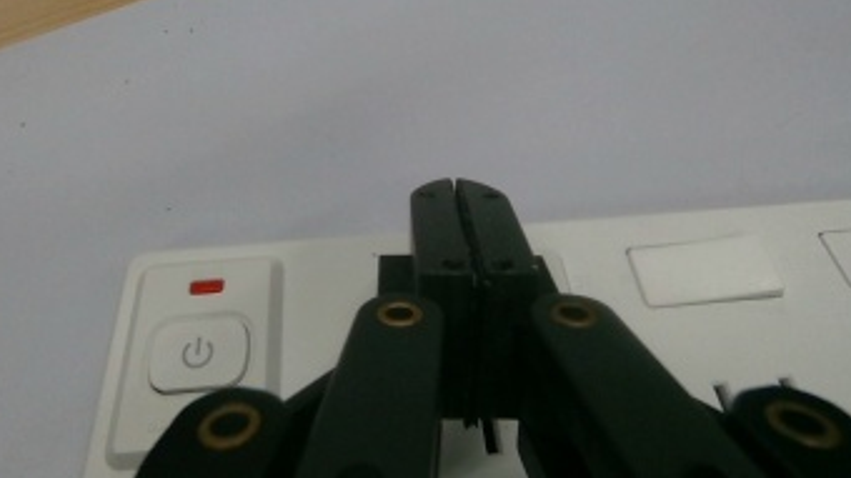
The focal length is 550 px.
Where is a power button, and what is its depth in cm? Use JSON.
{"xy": [201, 346], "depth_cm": 10.0}
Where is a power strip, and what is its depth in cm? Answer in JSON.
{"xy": [767, 294], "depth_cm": 11.0}
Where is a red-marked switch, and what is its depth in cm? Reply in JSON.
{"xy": [203, 286], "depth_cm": 10.8}
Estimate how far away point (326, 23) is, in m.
0.195
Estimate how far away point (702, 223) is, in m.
0.120
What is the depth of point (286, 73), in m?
0.181
